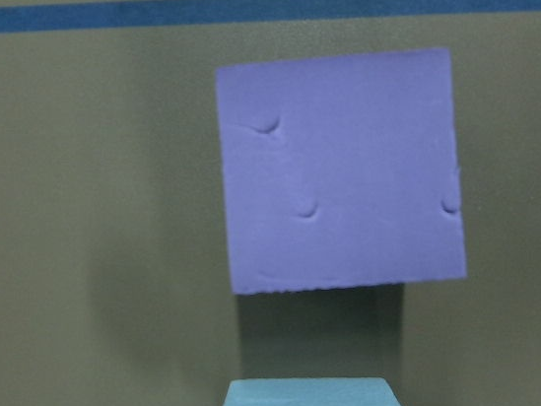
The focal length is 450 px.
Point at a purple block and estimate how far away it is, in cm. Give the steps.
Pixel: (343, 173)
Edge pixels: (224, 180), (456, 163)
Apparent size = √((456 - 224)² + (180 - 163)²) = 233 px
Real size ≈ 6.1 cm
Distance from the camera = focal length · real size / apparent size = 450 · 6.1 / 233 = 11.8 cm
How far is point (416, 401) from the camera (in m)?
0.187
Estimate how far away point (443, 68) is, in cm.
11.9
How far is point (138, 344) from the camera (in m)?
0.188
